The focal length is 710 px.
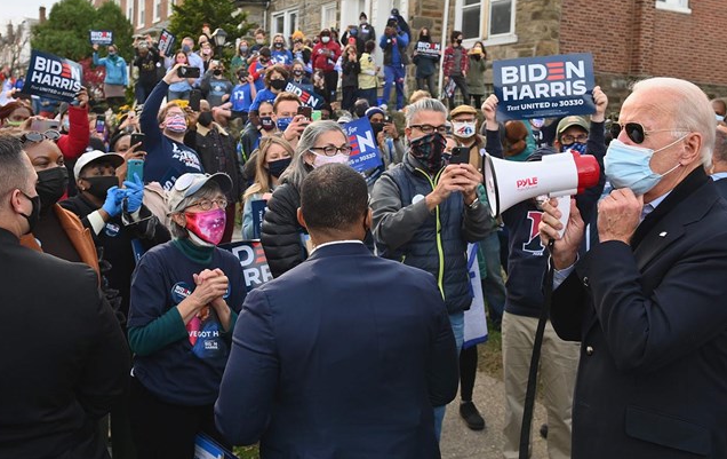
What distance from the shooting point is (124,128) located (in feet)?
26.2

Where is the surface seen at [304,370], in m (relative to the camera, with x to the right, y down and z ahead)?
(-0.19, 0.46, 2.32)

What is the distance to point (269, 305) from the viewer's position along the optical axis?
91.8 inches

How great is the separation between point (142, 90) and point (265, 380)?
14.6m

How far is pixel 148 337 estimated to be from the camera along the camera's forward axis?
336cm

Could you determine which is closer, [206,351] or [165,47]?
[206,351]

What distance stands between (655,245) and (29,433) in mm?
2169

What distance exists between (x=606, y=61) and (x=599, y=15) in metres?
1.12

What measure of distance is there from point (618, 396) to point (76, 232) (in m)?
2.74

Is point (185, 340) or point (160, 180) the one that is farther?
point (160, 180)

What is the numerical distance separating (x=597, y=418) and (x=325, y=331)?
99 centimetres

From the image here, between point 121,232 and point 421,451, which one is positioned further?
point 121,232

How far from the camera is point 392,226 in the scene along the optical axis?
4031 millimetres

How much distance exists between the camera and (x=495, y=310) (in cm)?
746

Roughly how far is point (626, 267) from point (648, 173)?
374mm

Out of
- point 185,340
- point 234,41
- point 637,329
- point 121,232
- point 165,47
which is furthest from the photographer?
point 234,41

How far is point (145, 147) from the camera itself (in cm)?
594

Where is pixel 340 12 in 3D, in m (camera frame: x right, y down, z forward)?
(-0.80, -7.37, 24.00)

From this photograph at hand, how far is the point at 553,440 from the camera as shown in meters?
4.54

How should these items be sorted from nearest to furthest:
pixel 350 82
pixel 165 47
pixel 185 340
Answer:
pixel 185 340 < pixel 165 47 < pixel 350 82

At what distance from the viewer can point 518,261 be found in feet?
15.4

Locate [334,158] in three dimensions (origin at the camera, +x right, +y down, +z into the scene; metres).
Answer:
(-0.19, -0.45, 4.49)

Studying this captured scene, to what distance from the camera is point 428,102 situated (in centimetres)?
446
